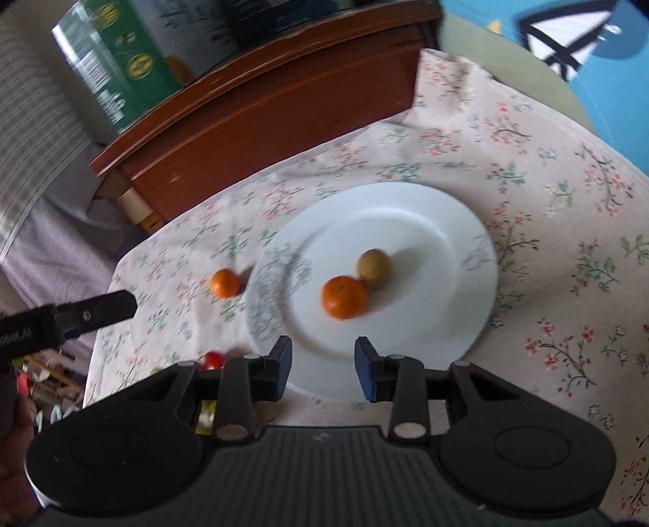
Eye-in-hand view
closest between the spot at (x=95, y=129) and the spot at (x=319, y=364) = the spot at (x=319, y=364)
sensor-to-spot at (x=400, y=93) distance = 32.4 centimetres
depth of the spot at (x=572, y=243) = 17.6 centimetres
